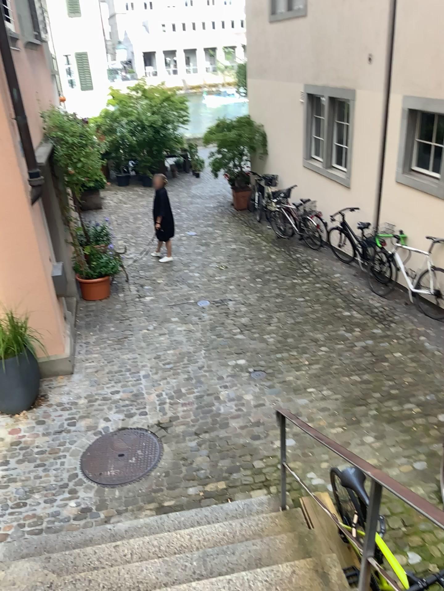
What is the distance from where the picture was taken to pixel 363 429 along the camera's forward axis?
434cm

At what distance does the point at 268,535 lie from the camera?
316 centimetres

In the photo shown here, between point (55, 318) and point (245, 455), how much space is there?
221cm

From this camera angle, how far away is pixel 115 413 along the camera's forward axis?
4.86 m

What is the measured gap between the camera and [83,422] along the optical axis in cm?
478

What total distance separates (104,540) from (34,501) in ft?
2.63

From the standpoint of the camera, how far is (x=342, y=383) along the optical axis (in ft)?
16.4

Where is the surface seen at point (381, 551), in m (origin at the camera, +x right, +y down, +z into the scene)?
(0.63, 1.03, 1.93)

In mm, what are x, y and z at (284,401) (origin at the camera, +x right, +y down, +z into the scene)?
(608, 1082, 4715)

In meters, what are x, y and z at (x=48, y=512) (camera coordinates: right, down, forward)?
(-1.32, 1.71, 3.76)

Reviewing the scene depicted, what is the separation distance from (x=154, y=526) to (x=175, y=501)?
0.34 m

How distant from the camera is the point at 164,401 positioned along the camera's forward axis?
4926 millimetres

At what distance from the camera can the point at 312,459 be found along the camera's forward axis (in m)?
4.15

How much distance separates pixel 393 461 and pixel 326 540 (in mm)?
1228

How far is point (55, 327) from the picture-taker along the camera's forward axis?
189 inches

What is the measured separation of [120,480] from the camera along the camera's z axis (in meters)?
4.12
